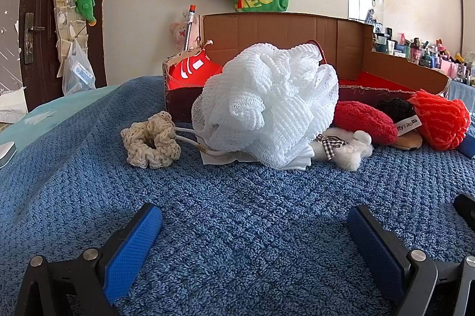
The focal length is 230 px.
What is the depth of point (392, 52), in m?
1.241
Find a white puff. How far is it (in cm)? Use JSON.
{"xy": [266, 103], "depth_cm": 12.6}
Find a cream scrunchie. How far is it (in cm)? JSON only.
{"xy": [151, 141], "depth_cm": 16.0}
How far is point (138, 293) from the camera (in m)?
0.065
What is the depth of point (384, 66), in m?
0.365
